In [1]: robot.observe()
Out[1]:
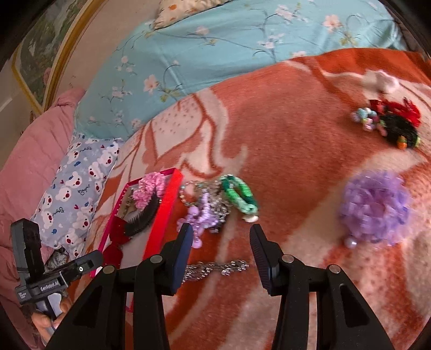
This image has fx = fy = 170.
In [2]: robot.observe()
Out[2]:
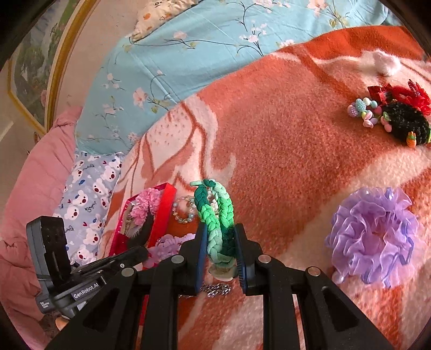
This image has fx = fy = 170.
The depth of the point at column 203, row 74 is 36.5 cm.
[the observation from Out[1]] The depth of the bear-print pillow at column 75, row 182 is 46.0 cm.
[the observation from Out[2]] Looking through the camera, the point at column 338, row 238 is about 8.7 cm away.
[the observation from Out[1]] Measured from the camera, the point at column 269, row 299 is 12.5 cm away.
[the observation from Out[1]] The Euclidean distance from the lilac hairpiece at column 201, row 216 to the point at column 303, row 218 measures 14.5 cm.
